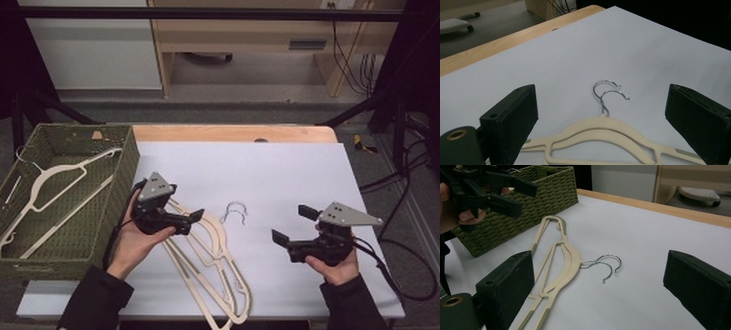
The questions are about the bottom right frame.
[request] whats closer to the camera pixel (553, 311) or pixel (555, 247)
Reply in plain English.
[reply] Closer: pixel (553, 311)
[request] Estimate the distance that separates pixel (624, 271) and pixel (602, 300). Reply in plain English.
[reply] I get 2.9 inches.
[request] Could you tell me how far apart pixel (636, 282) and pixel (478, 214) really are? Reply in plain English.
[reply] Estimated: 11.3 inches.
